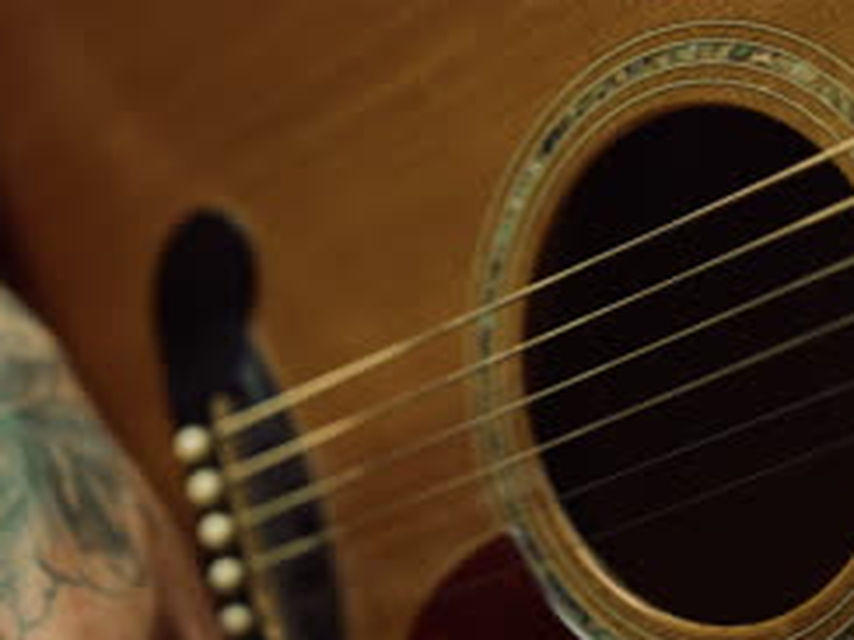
the depth at the surface at column 288, row 222? Roughly is fine. -> 47 cm
quick q: the sound hole farther from cam than the surface at column 96, row 313? -> no
does the surface at column 607, row 96 exceed 90 cm in distance from the camera -> no
